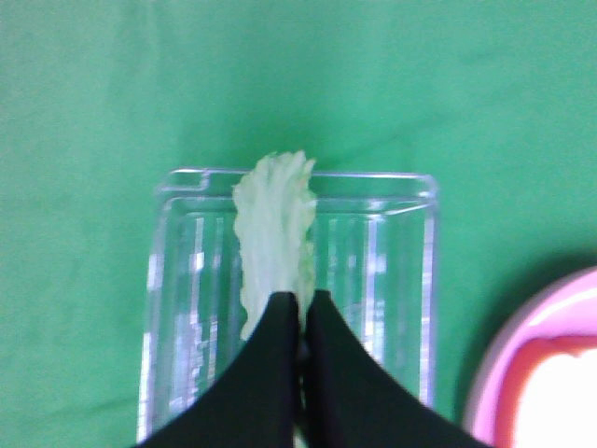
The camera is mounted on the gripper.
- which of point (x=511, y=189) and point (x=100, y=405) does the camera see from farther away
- Point (x=511, y=189).
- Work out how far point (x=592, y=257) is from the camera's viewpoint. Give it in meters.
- 0.293 metres.
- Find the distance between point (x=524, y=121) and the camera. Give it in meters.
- 0.286 metres.
